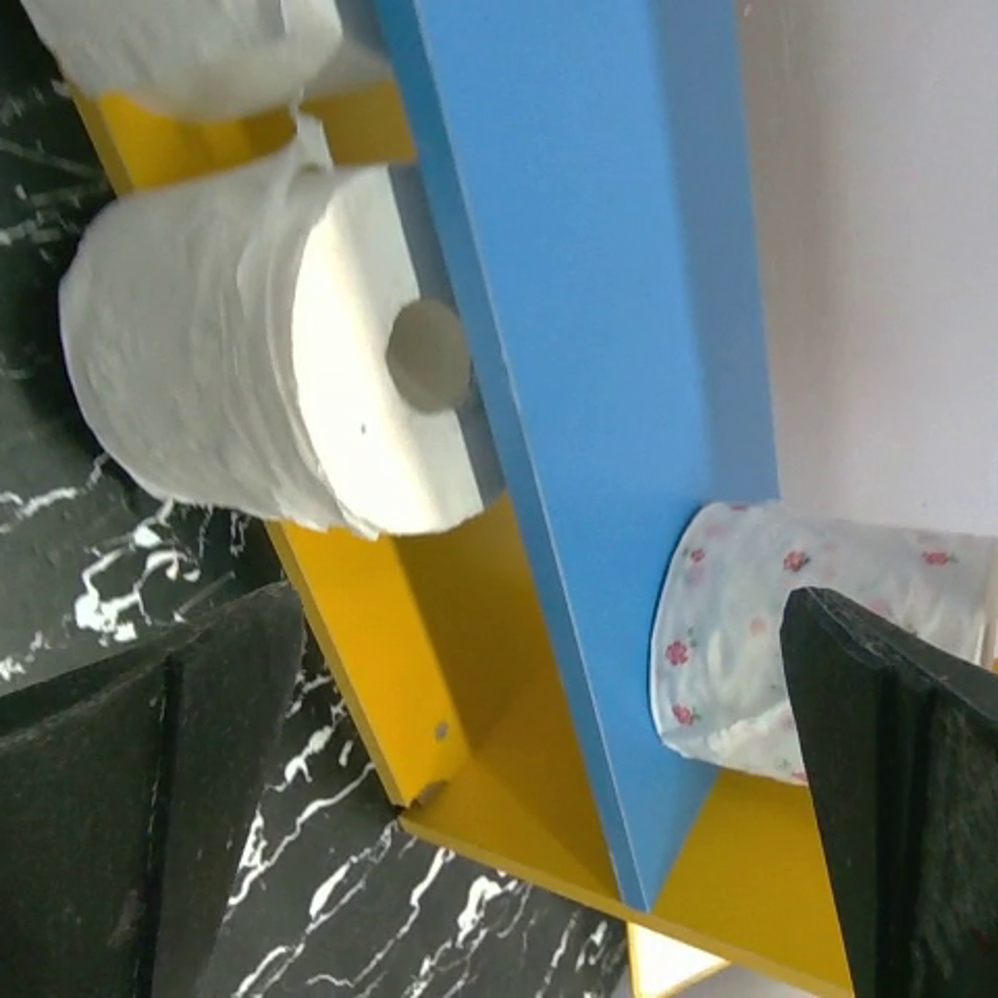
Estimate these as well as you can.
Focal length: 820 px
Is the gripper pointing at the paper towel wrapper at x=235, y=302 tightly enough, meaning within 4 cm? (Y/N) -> N.
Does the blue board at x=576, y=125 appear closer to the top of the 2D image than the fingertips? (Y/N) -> Y.
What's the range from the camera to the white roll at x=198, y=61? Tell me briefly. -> 21.9 cm, roughly.
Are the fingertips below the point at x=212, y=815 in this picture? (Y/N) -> N.
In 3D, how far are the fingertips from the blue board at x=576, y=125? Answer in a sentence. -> I estimate 15.8 cm.
